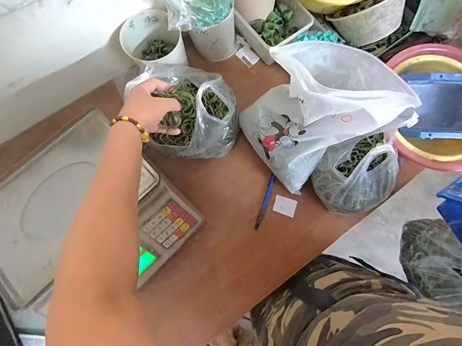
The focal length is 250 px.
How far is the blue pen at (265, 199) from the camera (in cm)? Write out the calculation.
Edge pixels: (274, 175), (256, 230)
Real size across the line of sight ≈ 12.5 cm
Size in pixels = sqrt((274 - 256)^2 + (230 - 175)^2) = 58 px
Depth = focal length * real size / size in pixels = 250 * 12.5 / 58 = 53.9 cm
